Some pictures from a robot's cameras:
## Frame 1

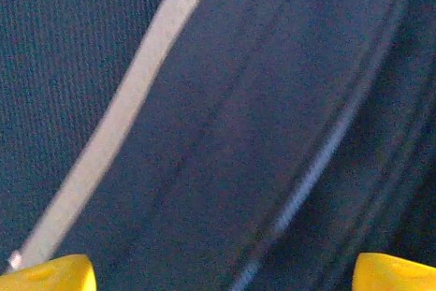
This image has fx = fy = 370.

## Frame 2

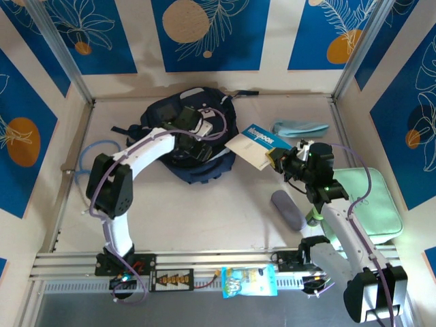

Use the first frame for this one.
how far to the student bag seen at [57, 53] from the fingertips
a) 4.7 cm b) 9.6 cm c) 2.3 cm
b) 9.6 cm
